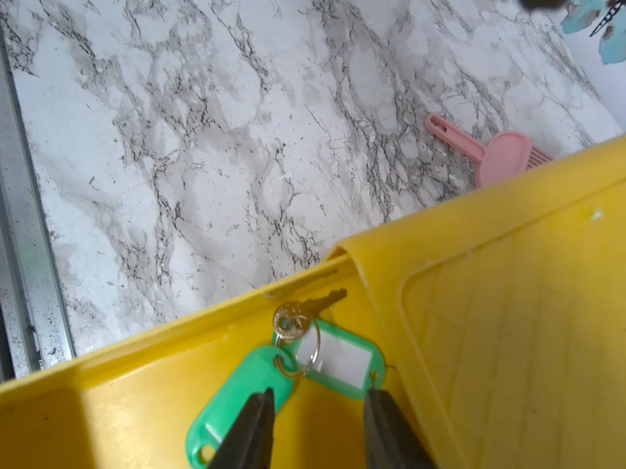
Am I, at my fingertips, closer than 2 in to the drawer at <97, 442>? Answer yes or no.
No
